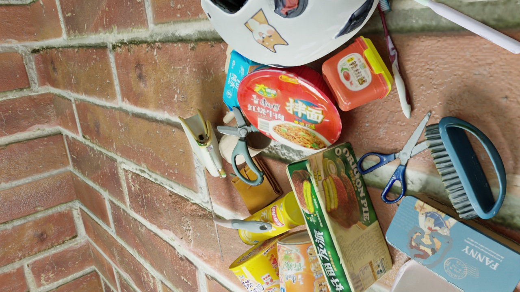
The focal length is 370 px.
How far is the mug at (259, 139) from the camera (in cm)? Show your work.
Endpoints: (223, 117), (267, 148)
Real span ≈ 11.9 cm
Span in pixels = sqrt((267 - 223)^2 + (148 - 117)^2) = 54 px
Depth = focal length * real span / span in pixels = 370 * 11.9 / 54 = 81.5 cm
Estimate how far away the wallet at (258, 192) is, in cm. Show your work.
Endpoints: (244, 166), (267, 205)
Real span ≈ 10.8 cm
Span in pixels = sqrt((267 - 244)^2 + (205 - 166)^2) = 45 px
Depth = focal length * real span / span in pixels = 370 * 10.8 / 45 = 88.8 cm
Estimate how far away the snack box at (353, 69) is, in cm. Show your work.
Endpoints: (355, 39), (385, 96)
Real span ≈ 9.8 cm
Span in pixels = sqrt((385 - 355)^2 + (96 - 39)^2) = 64 px
Depth = focal length * real span / span in pixels = 370 * 9.8 / 64 = 56.7 cm
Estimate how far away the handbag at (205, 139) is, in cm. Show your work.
Endpoints: (197, 110), (226, 176)
Real span ≈ 17.5 cm
Span in pixels = sqrt((226 - 197)^2 + (176 - 110)^2) = 72 px
Depth = focal length * real span / span in pixels = 370 * 17.5 / 72 = 89.9 cm
